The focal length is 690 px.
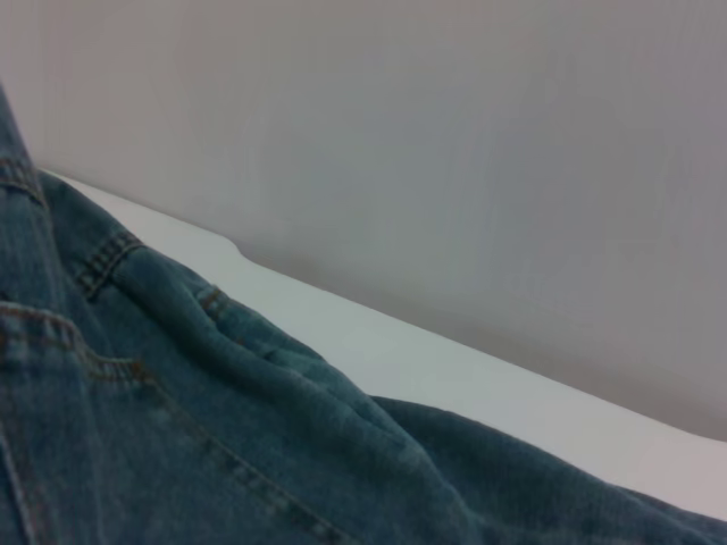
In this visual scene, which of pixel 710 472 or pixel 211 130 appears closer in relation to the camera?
pixel 710 472

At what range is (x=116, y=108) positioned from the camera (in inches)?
21.55

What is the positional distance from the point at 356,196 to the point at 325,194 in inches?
0.96

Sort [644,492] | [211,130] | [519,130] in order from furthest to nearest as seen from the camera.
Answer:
1. [211,130]
2. [519,130]
3. [644,492]

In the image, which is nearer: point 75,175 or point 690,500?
point 690,500

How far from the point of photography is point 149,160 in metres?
0.546

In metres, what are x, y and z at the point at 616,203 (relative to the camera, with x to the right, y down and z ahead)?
(0.132, -0.038, 0.371)

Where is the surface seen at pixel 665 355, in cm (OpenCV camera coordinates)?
(16.2, 4.5, 38.3)

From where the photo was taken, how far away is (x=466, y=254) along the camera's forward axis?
42.6 centimetres

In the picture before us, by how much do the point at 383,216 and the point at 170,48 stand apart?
20.2 cm

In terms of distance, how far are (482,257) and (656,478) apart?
0.160 metres

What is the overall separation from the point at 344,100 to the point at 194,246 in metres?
0.156

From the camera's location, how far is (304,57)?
44.2cm

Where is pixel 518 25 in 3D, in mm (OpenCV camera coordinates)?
(78, -132, 369)

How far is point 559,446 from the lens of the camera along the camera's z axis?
327 mm

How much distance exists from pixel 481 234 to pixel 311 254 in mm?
130

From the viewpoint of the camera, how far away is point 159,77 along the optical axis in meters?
0.513

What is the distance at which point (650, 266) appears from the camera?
1.222 feet

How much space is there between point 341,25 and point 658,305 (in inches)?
9.71

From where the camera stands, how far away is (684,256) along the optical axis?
362 mm

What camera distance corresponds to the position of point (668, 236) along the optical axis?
0.363 m

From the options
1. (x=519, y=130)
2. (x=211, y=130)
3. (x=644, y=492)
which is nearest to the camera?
(x=644, y=492)

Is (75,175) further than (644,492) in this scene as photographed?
Yes
